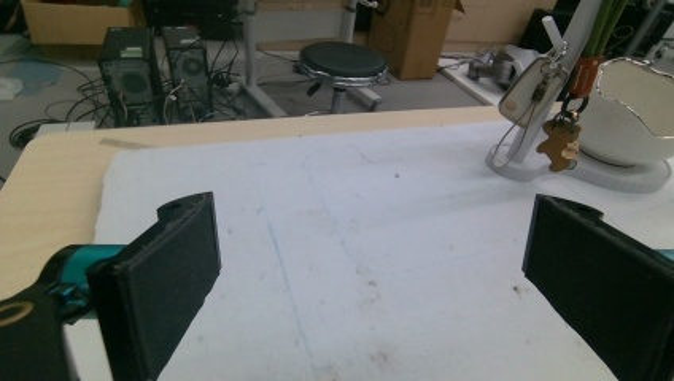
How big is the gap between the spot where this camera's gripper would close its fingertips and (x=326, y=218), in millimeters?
193

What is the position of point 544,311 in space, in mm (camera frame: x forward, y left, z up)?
(254, -155, -92)

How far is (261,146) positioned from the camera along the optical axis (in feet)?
1.25

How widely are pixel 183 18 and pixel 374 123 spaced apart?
7.230 ft

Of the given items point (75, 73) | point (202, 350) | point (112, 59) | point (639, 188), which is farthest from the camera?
point (75, 73)

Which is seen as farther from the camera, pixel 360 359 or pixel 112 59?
pixel 112 59

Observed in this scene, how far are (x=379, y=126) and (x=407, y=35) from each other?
187.7 centimetres

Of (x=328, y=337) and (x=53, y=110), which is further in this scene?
(x=53, y=110)

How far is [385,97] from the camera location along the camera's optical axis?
202.5 cm

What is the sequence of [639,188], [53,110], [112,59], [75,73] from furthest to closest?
[75,73], [53,110], [112,59], [639,188]

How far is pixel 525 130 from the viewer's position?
372mm

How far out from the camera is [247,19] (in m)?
1.57

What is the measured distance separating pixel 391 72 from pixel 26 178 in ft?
7.45

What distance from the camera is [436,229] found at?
0.31 metres

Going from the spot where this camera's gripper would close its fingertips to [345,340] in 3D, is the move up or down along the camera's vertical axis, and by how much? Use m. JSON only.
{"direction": "down", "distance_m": 0.090}

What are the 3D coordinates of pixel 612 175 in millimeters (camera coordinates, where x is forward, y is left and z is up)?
(394, -320, 15)

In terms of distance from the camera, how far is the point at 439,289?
258 millimetres

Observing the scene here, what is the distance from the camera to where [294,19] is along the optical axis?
173.3 cm

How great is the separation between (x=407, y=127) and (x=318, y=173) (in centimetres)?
19.6

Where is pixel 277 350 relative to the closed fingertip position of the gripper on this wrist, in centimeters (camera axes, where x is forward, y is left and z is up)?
(9.6, 4.6, -9.2)

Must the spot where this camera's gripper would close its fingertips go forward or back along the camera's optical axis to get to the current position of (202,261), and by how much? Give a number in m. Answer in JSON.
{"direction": "back", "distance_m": 0.028}

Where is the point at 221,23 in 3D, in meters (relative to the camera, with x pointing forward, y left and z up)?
(2.275, 0.757, 1.102)

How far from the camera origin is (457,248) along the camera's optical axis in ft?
0.96

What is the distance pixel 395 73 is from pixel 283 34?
2.886ft

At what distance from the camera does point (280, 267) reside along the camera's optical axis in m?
0.26

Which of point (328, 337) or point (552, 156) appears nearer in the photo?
point (328, 337)

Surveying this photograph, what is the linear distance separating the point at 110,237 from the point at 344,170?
214mm
